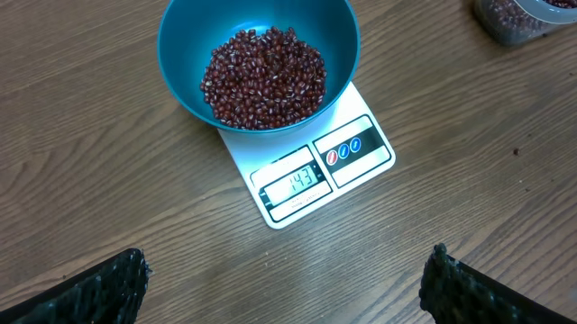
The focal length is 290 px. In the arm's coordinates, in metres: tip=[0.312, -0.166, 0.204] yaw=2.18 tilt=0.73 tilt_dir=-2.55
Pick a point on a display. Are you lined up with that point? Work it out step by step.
Display: pixel (299, 180)
Where the gripper would land if lowered vertically: (283, 251)
Error right in the image ≈ 0.015 m
Error up in the image ≈ 0.071 m
Image right, in the arm's axes = (cos(yaw), sin(yaw)) = (cos(2.18), sin(2.18)) = (-0.572, 0.820)
Image up, in the arm's axes = (-sin(yaw), cos(yaw)) = (-0.820, -0.572)
Move = error right × image right + error up × image up = 0.015 × (-0.572, 0.820) + 0.071 × (-0.820, -0.572) = (-0.067, -0.028) m
Goal = tip + move = (0.312, -0.166) + (-0.067, -0.028) = (0.245, -0.194) m
Length of the move = √((-0.067)² + (-0.028)²) = 0.073 m
Lined up (within 0.02 m)? 0.073 ≥ 0.02, so no
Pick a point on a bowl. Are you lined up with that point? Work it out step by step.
Bowl: pixel (201, 22)
Where the gripper would land if lowered vertically: (283, 251)
Error right in the image ≈ -0.083 m
Error up in the image ≈ 0.211 m
Image right, in the arm's axes = (cos(yaw), sin(yaw)) = (cos(2.18), sin(2.18)) = (-0.572, 0.820)
Image up, in the arm's axes = (-sin(yaw), cos(yaw)) = (-0.820, -0.572)
Move = error right × image right + error up × image up = -0.083 × (-0.572, 0.820) + 0.211 × (-0.820, -0.572) = (-0.126, -0.189) m
Goal = tip + move = (0.312, -0.166) + (-0.126, -0.189) = (0.186, -0.355) m
Length of the move = √((-0.126)² + (-0.189)²) = 0.227 m
Lined up (within 0.02 m)? 0.227 ≥ 0.02, so no
